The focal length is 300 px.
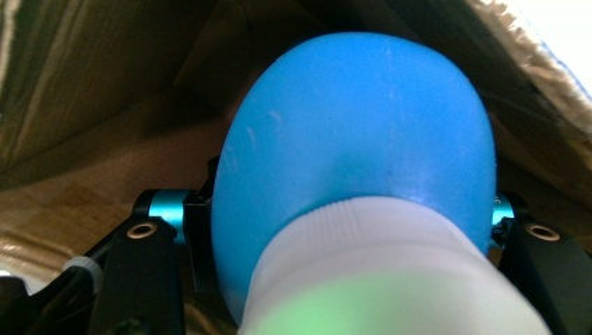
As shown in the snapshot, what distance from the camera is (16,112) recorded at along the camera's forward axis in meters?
0.065

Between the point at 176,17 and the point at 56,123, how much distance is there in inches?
3.01

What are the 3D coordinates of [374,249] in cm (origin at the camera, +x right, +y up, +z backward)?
(1.5, -1.6, -5.8)

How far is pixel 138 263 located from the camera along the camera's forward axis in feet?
0.235

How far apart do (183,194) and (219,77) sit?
0.139 meters

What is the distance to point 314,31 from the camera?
202 millimetres

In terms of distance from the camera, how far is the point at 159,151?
0.439ft

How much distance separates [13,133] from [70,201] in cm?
2.3

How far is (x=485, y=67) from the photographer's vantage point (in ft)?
0.228

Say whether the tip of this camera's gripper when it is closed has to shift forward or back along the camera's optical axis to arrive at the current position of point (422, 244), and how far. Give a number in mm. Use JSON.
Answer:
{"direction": "back", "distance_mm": 55}

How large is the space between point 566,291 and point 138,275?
0.095 metres

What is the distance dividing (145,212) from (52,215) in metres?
0.022

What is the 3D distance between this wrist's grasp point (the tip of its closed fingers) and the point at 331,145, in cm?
4.3

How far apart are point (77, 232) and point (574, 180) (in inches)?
5.30

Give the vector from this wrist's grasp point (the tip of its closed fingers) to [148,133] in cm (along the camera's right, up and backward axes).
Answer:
(-7.7, 2.3, -2.4)

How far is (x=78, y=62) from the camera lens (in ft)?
0.256

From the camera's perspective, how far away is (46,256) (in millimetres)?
69

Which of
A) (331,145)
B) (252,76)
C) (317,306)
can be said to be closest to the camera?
(317,306)

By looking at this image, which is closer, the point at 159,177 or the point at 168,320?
the point at 168,320

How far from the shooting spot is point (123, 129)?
0.414 ft

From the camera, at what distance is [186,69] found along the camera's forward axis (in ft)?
0.688

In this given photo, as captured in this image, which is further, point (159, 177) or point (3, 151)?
point (159, 177)

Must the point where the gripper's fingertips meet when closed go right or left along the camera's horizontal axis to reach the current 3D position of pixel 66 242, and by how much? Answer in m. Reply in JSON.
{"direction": "left", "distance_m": 0.065}

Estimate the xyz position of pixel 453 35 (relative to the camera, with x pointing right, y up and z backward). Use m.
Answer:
(0.036, 0.031, -0.070)

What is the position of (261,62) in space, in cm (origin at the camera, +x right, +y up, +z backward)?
(-2.4, 7.4, -21.2)

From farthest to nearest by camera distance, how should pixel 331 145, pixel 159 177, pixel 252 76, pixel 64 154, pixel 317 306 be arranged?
pixel 252 76
pixel 159 177
pixel 64 154
pixel 331 145
pixel 317 306
